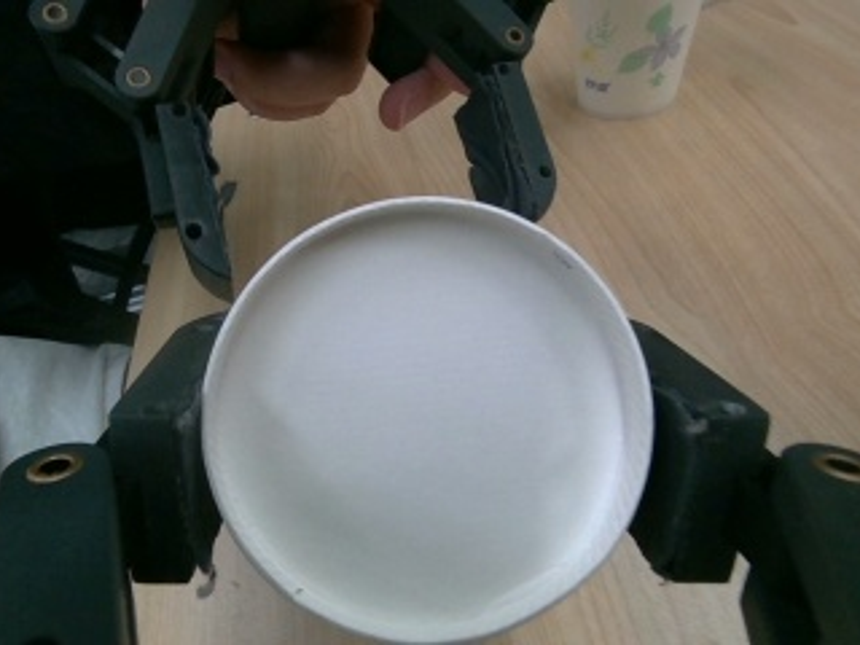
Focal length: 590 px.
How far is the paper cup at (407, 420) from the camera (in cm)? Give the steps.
Actual size ≈ 5.5 cm
Edges: (205, 420), (651, 420)
Size in the image = 651 - 205 = 446 px
Depth = focal length · actual size / size in the image = 590 · 5.5 / 446 = 7.3 cm
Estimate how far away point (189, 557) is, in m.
0.070
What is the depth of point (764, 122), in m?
0.293
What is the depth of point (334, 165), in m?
0.370
